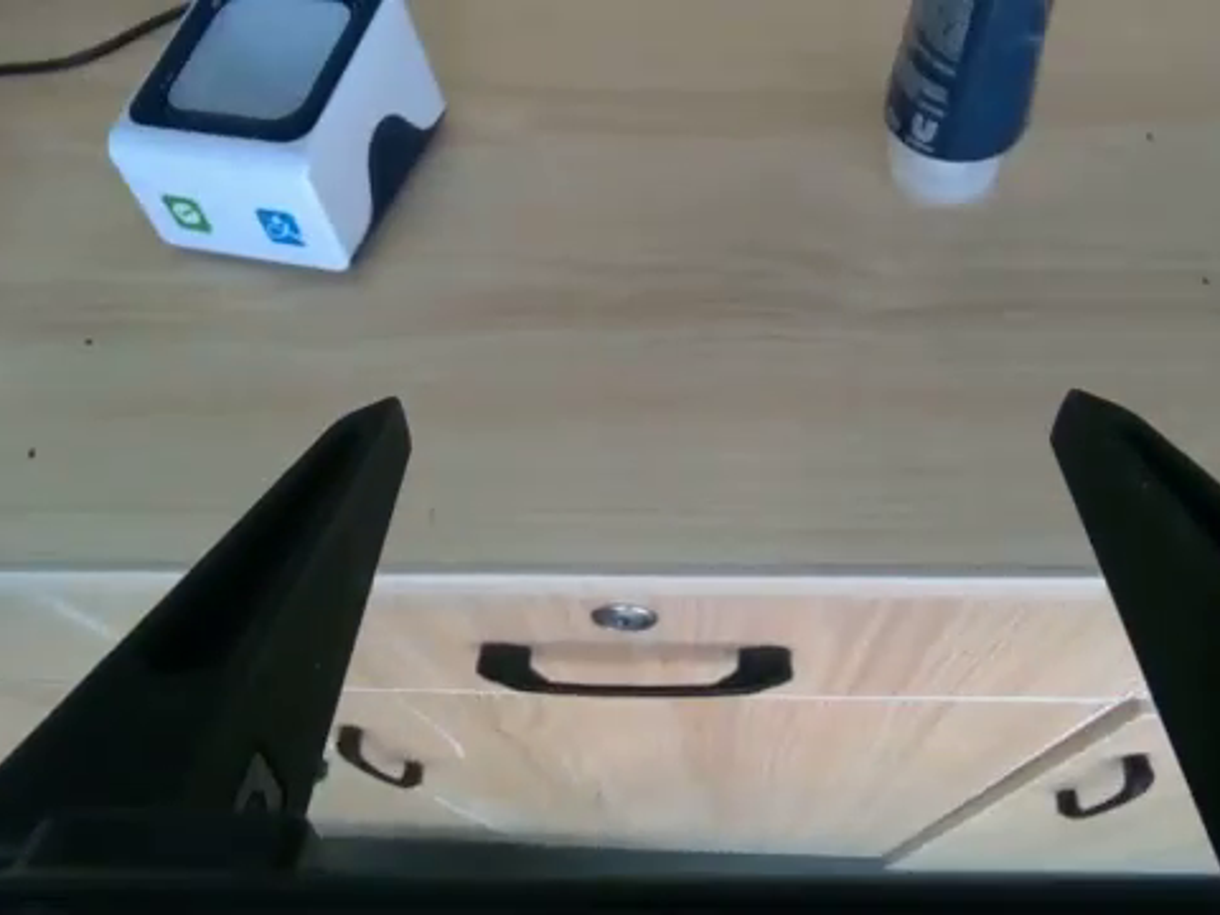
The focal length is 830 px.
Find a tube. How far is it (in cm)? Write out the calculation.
Pixel: (962, 92)
Edges: (891, 80), (1028, 109)
Size in pixels = sqrt((1028 - 891)^2 + (109 - 80)^2) = 140 px
Real size ≈ 5.4 cm
Distance = focal length * real size / size in pixels = 830 * 5.4 / 140 = 32.0 cm
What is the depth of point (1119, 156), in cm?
37.5
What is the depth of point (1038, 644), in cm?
33.8
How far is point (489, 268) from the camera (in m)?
0.36
